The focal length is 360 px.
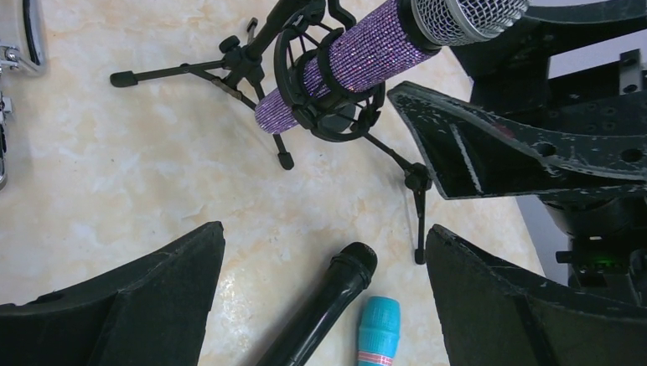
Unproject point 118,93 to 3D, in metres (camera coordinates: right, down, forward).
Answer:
(-0.194, -0.085, 0.339)

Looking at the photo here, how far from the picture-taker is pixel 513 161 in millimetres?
197

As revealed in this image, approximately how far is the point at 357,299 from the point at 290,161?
0.594 ft

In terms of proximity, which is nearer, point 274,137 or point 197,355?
point 197,355

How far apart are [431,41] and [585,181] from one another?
10.4 centimetres

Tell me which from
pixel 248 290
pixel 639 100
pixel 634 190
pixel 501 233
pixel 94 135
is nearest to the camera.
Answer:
pixel 634 190

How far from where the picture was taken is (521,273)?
9.3 cm

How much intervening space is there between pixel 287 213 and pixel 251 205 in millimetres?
44

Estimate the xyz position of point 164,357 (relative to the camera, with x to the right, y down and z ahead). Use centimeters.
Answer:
(-4.3, 4.7, 9.5)

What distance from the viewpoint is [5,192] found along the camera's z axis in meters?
0.267

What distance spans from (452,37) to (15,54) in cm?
31.2

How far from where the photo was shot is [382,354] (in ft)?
1.238

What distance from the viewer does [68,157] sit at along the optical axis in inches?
11.76

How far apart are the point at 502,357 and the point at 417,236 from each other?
45.3 centimetres

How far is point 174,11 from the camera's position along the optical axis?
0.402 m

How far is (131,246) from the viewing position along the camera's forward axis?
30.6 centimetres

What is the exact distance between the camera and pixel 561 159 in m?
0.169

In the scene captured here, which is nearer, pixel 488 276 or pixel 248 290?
pixel 488 276

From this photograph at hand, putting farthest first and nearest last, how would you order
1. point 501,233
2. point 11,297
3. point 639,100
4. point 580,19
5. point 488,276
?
1. point 501,233
2. point 11,297
3. point 580,19
4. point 639,100
5. point 488,276

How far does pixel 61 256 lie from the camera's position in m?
0.275

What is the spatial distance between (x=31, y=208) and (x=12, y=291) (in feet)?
0.202

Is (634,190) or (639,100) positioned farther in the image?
(639,100)

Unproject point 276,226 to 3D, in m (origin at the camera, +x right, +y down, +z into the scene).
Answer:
(-0.051, 0.048, 0.395)
